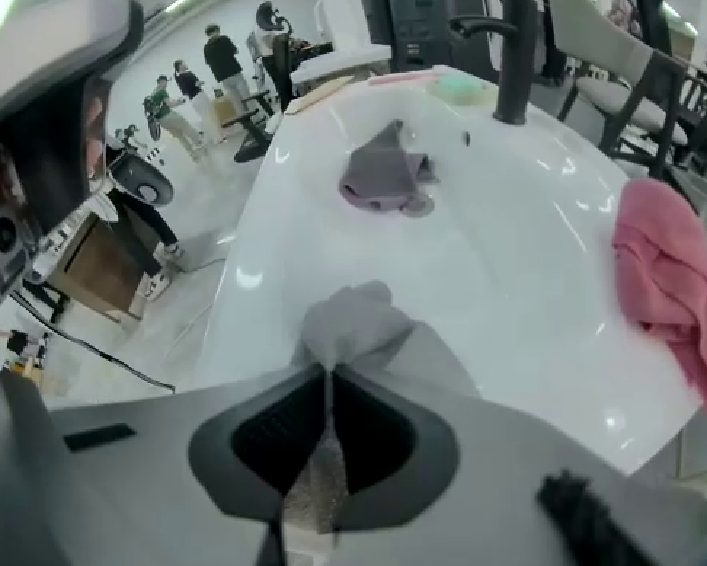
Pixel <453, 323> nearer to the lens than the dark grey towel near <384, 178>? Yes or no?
Yes.
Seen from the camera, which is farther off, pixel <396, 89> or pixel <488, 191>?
Pixel <396, 89>.
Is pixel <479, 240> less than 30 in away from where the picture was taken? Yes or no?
Yes.
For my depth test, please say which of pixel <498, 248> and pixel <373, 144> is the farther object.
Pixel <373, 144>.
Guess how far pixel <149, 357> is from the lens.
43.2 in.
